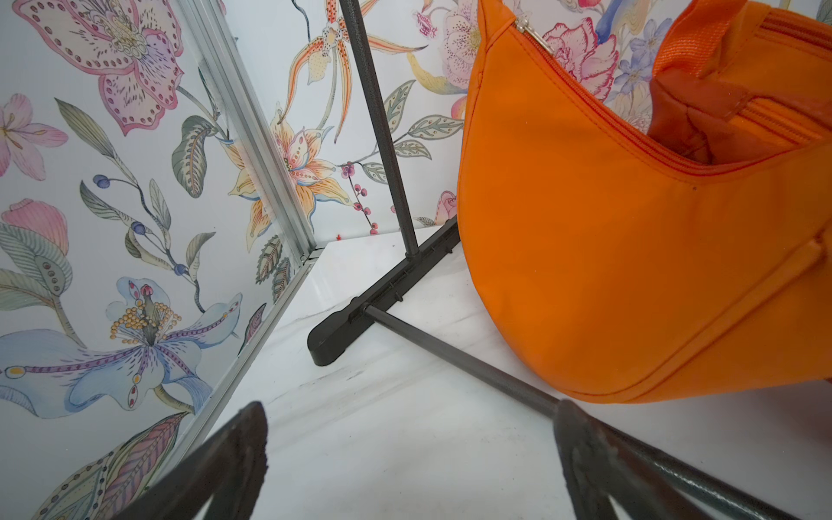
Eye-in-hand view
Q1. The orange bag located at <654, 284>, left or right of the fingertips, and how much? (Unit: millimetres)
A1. Lining my fingers up with the orange bag located at <654, 284> takes a sideways move of 119 millimetres to the right.

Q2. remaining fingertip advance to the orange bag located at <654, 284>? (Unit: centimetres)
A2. Ignoring sideways offset, the orange bag located at <654, 284> is ahead of the fingertips along the approach axis by 5.9 centimetres.

